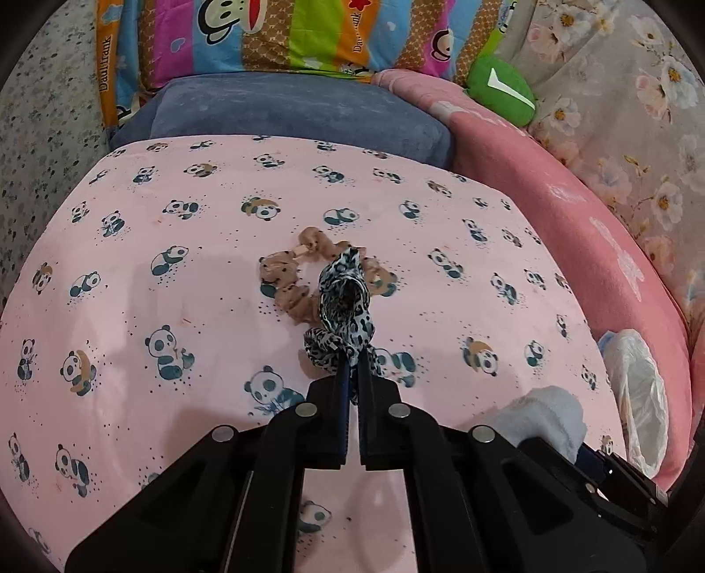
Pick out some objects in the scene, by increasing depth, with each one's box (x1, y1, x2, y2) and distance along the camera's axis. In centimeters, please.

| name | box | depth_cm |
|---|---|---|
| brown scrunchie | [260, 227, 396, 326] | 16.5 |
| grey cloth | [111, 72, 453, 168] | 44.0 |
| green cushion | [465, 56, 535, 127] | 79.5 |

